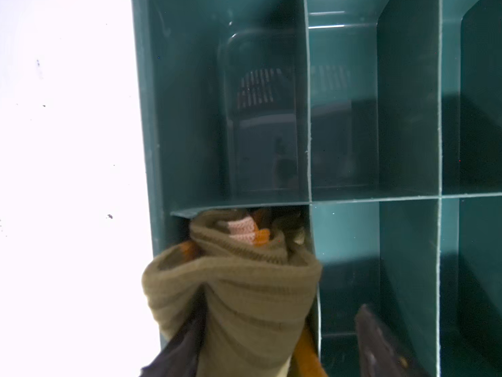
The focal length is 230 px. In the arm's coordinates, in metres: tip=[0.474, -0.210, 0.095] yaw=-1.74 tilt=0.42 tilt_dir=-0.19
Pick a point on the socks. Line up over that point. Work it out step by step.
Socks: at (239, 291)
Spot straight below the gripper: (279, 319)
Offset right in the image ~ -0.014 m
Offset up in the image ~ 0.020 m
Image right, in the arm's axes = (cos(yaw), sin(yaw)) = (cos(-1.74), sin(-1.74)) = (-0.168, -0.986)
Image up, in the arm's axes = (-sin(yaw), cos(yaw)) = (0.986, -0.168)
Move = offset right * image right + offset up * image up = -0.014 * (-0.168, -0.986) + 0.020 * (0.986, -0.168) = (0.022, 0.010) m
New position = tip + move = (0.474, -0.210) + (0.022, 0.010) = (0.496, -0.200) m
Distance to move = sqrt(0.022**2 + 0.010**2) = 0.024 m
Lined up before the move (within 0.02 m)? 0.024 >= 0.02, so no
